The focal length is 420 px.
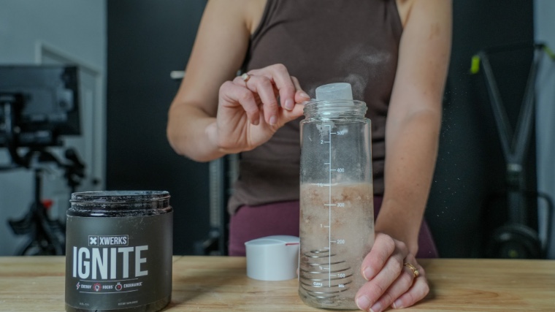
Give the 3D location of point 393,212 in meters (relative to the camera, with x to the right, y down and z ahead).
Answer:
(0.16, 0.08, 0.60)

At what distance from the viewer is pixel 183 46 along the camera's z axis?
161 cm

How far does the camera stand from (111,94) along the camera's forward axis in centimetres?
210

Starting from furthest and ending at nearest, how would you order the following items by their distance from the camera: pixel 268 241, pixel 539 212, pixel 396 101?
pixel 539 212 > pixel 396 101 > pixel 268 241

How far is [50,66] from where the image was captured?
1.97 metres

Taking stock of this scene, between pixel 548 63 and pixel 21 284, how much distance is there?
6.06ft

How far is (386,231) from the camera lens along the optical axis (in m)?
0.56

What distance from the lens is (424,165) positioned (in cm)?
66

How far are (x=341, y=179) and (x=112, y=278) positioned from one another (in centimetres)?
24

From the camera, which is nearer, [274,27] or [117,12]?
[274,27]

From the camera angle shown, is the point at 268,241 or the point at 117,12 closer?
the point at 268,241

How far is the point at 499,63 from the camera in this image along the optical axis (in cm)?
132

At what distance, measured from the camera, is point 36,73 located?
197cm

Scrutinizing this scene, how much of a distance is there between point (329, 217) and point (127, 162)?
1.95 meters

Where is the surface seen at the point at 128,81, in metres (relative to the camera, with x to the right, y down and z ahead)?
(-0.69, -0.35, 1.97)

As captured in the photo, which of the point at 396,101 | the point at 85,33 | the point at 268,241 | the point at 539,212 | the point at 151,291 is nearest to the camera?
the point at 151,291

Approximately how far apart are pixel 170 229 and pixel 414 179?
0.38 m

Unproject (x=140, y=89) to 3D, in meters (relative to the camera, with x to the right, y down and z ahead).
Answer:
(-0.58, -0.28, 1.79)

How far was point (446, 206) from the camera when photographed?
30.3 inches

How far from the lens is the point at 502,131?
5.14ft

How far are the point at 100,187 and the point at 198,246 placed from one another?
63.1 inches

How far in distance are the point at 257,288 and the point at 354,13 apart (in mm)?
538

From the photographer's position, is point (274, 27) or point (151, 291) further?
point (274, 27)
